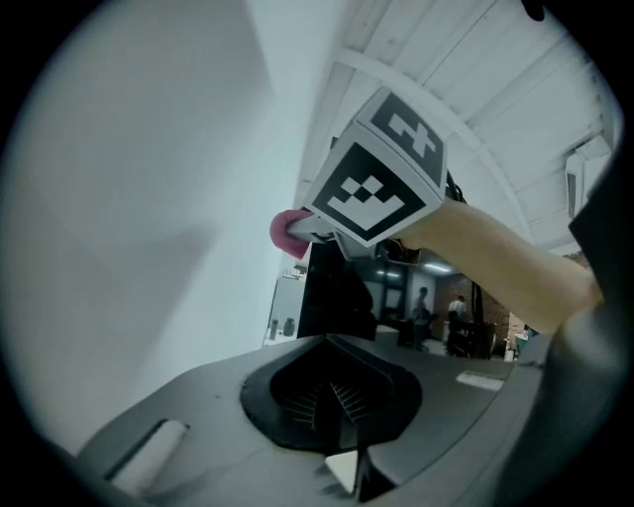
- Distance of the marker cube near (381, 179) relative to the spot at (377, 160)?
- around 1.3 cm
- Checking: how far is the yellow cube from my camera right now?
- no yellow cube in view
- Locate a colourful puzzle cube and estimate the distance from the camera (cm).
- not visible
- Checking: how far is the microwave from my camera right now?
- not in frame
